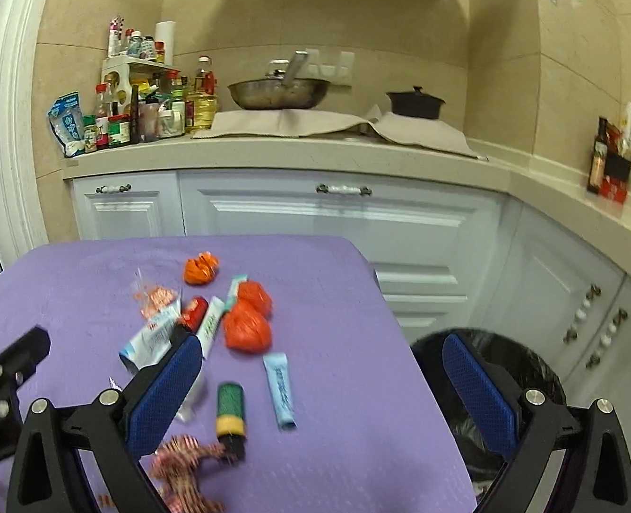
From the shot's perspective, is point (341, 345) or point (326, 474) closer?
point (326, 474)

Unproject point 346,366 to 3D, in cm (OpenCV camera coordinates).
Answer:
(3.0, 10.8, 26.9)

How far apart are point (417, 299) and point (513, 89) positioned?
28.25 inches

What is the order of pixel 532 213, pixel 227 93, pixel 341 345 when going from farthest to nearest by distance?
1. pixel 227 93
2. pixel 532 213
3. pixel 341 345

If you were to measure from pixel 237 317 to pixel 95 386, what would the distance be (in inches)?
6.79

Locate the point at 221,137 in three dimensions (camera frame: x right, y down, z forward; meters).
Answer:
(-0.220, -0.276, 0.609)

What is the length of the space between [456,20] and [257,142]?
3.395ft

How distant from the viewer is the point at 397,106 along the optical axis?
0.760 meters

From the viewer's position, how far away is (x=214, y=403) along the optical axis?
0.220 meters

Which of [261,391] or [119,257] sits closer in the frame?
[261,391]

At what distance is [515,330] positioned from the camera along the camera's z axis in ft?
1.741

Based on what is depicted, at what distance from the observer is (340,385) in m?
0.247

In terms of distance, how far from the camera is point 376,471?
16.9 centimetres

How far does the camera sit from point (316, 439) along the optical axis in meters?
0.197

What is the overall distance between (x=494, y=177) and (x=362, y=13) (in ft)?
2.745

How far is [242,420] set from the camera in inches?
7.60

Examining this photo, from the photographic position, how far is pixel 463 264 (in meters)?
0.681

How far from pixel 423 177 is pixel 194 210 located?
0.523 m

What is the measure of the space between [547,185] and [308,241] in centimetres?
48.4

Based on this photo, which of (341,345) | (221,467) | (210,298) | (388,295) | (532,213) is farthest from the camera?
(388,295)

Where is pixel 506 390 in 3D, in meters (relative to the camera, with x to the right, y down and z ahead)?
(0.055, 0.039, 0.064)

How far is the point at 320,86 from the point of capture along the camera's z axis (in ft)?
2.340

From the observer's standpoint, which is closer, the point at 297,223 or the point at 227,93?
the point at 297,223
